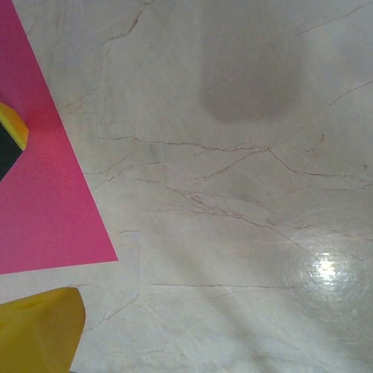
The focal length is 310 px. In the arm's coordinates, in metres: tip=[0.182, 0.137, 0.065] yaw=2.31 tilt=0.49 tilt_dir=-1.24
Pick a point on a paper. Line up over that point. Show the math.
Paper: pixel (38, 195)
Going straight down, the gripper lands at: (287, 232)
Error right in the image ≈ -0.192 m
Error up in the image ≈ -0.005 m, after correcting for the viewing angle (in raw pixels, the point is above the landing spot)
Image right, in the arm's axes = (cos(yaw), sin(yaw)) = (cos(2.31), sin(2.31)) = (-0.674, 0.739)
Image up, in the arm's axes = (-sin(yaw), cos(yaw)) = (-0.739, -0.674)
Move = error right × image right + error up × image up = -0.192 × (-0.674, 0.739) + (-0.005) × (-0.739, -0.674) = (0.133, -0.139) m
Goal = tip + move = (0.182, 0.137) + (0.133, -0.139) = (0.315, -0.002) m
Distance to move = √(0.133² + (-0.139)²) = 0.192 m
Lined up before the move (within 0.02 m)? 0.192 ≥ 0.02, so no
